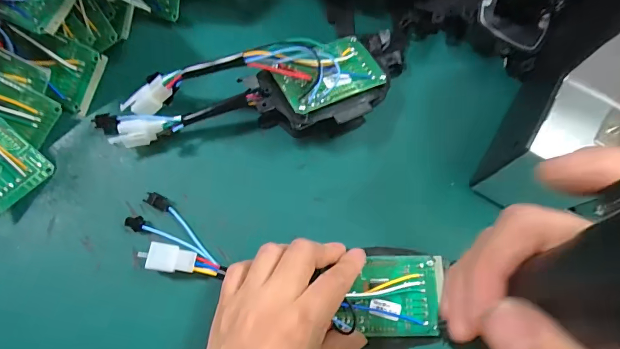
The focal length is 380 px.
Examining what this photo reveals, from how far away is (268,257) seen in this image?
0.220 meters

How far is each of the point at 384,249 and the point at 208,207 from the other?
5.01 inches

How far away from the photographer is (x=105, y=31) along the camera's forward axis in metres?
0.291

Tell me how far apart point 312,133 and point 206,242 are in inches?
4.33

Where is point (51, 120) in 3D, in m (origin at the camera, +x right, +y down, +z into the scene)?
(-0.189, -0.040, 0.276)

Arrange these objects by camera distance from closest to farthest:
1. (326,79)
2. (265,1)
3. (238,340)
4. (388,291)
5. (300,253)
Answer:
(238,340), (300,253), (388,291), (326,79), (265,1)

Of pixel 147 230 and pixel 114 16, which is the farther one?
pixel 114 16

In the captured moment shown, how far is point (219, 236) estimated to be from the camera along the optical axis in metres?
0.263

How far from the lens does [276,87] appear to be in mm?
263

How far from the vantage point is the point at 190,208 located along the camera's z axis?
268 millimetres

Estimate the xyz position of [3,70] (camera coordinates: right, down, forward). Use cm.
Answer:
(-21.3, -7.3, 26.2)

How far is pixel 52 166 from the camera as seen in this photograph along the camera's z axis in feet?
0.896

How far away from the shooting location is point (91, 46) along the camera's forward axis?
11.17 inches

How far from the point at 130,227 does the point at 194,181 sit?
52 millimetres

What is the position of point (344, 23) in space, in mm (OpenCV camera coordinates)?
(29, -128, 319)

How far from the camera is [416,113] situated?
294mm

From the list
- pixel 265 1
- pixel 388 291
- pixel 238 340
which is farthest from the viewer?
pixel 265 1

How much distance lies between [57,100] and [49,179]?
5.9 centimetres

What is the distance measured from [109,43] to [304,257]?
228mm

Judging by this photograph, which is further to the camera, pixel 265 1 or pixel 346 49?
pixel 265 1

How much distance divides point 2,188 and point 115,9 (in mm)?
154

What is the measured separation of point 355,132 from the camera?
0.284m

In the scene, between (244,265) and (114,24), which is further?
(114,24)
